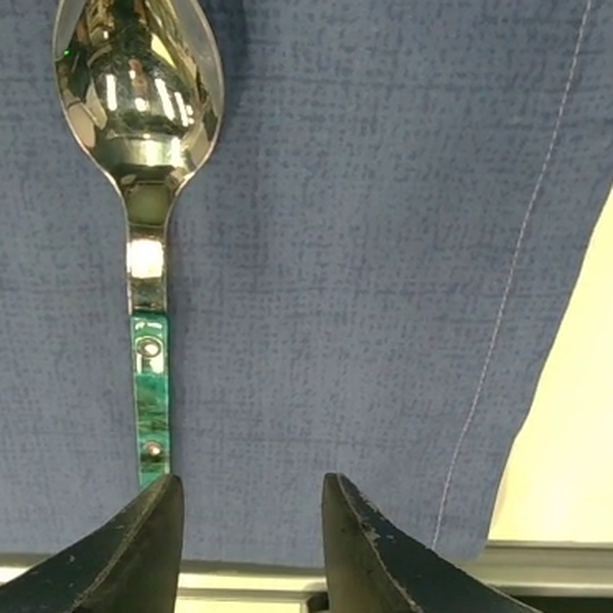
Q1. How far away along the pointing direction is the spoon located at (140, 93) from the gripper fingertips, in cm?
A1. The gripper's remaining advance to be level with the spoon located at (140, 93) is 7.2 cm.

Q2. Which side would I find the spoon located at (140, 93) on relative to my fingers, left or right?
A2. The spoon located at (140, 93) lies to the gripper's left.

